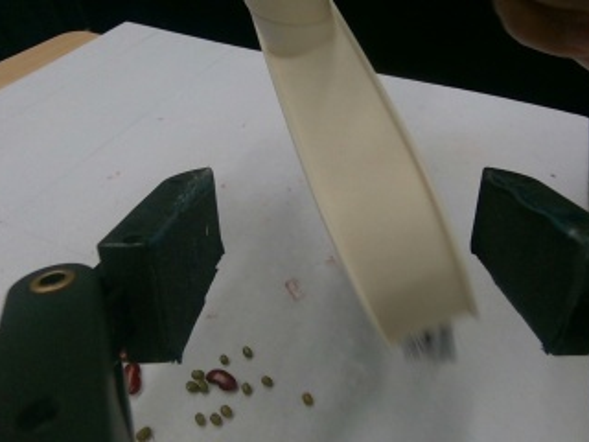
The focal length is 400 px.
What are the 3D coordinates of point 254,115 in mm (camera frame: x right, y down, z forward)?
(-33, -91, 348)

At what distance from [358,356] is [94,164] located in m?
0.238

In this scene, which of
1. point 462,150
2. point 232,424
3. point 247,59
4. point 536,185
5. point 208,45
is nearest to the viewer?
point 536,185

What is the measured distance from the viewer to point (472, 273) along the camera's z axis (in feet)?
0.727

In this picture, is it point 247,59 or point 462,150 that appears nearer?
point 462,150

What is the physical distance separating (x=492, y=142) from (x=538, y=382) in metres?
0.195

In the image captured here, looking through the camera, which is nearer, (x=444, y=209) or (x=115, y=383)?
(x=115, y=383)

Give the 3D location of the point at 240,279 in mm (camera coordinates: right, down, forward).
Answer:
(-30, 33, 230)

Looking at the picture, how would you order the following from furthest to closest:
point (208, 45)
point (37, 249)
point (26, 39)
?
point (26, 39)
point (208, 45)
point (37, 249)

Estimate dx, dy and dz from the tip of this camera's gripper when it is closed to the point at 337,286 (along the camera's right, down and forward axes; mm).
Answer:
(11, 41, 115)

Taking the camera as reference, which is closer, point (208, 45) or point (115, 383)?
point (115, 383)

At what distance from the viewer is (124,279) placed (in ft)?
0.263

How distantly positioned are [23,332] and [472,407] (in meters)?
0.176

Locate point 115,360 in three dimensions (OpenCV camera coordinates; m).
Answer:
(-0.028, 0.022, 0.065)

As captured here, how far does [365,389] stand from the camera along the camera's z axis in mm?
182

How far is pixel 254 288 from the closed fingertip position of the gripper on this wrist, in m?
0.130

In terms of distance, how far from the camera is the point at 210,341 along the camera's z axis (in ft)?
0.671

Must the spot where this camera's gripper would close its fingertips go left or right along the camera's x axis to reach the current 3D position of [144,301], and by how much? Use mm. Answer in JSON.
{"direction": "left", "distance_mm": 43}

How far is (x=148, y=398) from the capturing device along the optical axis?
18.6cm

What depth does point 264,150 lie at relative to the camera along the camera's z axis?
1.025ft

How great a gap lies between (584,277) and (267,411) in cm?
14.7

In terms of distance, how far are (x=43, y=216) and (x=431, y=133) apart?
0.945 feet

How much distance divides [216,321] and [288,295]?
4.0cm

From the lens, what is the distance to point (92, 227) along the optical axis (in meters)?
0.264

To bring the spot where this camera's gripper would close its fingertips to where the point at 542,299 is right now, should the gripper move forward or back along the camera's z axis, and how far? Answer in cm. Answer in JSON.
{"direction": "back", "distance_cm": 2.5}

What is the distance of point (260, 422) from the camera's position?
0.577ft

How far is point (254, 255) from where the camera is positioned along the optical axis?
24.1 cm
